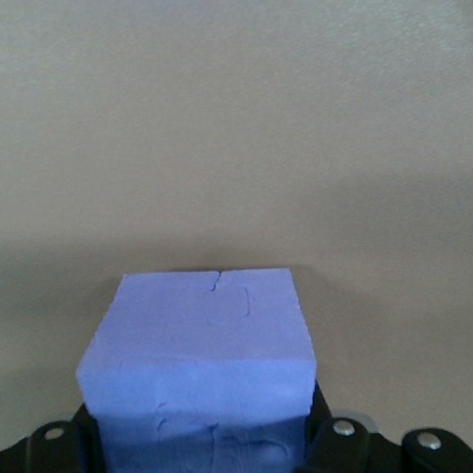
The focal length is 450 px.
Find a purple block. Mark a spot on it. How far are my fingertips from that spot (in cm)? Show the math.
Where the fingertips would meet: pixel (210, 382), depth ≈ 16.4 cm
Purple block: pixel (197, 370), depth ≈ 11.7 cm
Ahead = object depth - fingertip depth = 11.7 - 16.4 = -4.7 cm
Right of the fingertips ≈ 0.0 cm
Down from the fingertips ≈ -2.0 cm
Straight-line distance = √(ahead² + right² + down²) = √((-4.7)² + 0.0² + (-2.0)²) = 5.1 cm
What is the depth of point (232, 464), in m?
0.126
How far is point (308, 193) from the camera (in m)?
0.175
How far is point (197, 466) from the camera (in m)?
0.126
